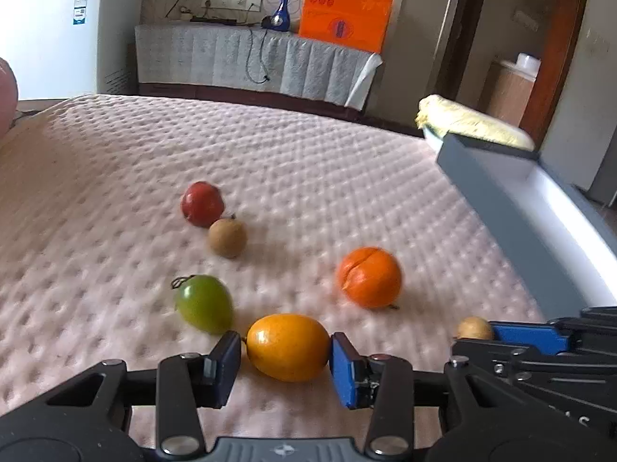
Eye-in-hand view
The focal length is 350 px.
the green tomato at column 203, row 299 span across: 30 mm
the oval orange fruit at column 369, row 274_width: 40 mm
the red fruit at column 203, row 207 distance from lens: 243 mm
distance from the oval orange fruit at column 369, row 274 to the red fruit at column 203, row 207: 122 mm
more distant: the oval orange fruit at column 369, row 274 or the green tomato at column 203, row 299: the oval orange fruit
